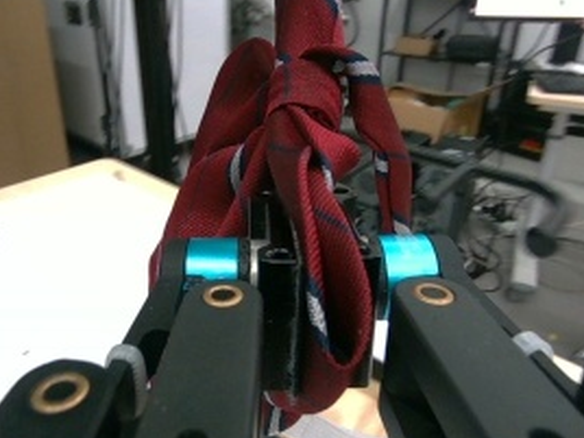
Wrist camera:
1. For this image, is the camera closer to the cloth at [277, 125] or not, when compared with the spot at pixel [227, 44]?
yes
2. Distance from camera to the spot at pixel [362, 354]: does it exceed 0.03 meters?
yes
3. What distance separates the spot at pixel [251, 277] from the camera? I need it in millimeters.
84 millimeters or so.
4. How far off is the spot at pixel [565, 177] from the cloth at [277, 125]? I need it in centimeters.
183.2 centimeters
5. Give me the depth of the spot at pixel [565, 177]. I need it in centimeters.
Estimated at 167.4 centimeters.
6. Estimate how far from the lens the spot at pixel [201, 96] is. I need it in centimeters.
Roughly 249.7 centimeters from the viewpoint.
